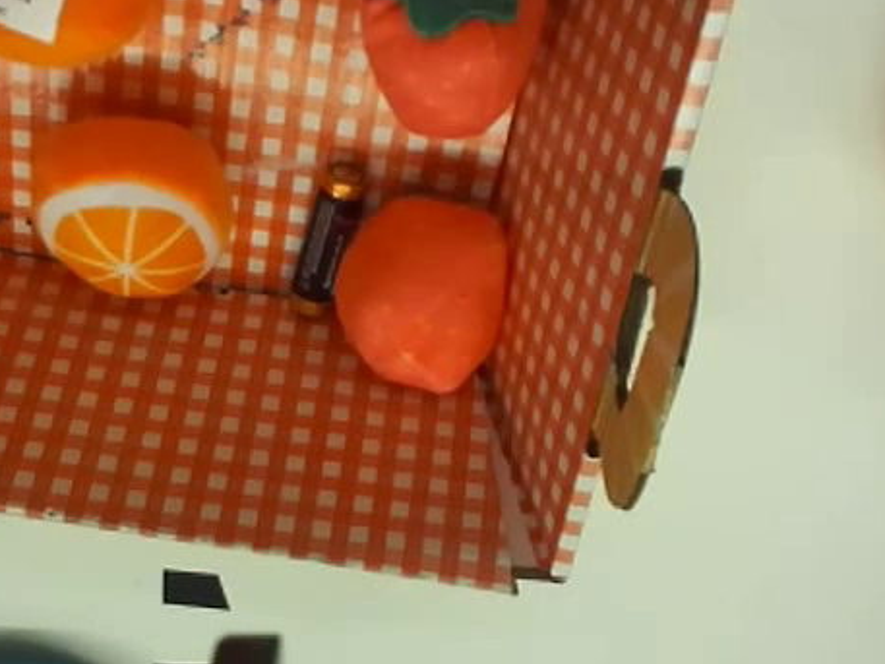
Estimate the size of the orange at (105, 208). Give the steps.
Physical span ~ 5.5 cm
Endpoints: (35, 208), (233, 208)
Span in the image = 233 - 35 = 198 px
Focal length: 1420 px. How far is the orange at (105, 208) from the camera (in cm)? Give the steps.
Depth = focal length * physical span / span in the image = 1420 * 5.5 / 198 = 39.4 cm
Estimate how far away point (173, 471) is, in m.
0.404
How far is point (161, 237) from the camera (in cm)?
39.8
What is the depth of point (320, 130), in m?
0.420
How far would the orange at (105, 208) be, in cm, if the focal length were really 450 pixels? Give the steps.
Depth = focal length * physical span / span in the image = 450 * 5.5 / 198 = 12.5 cm
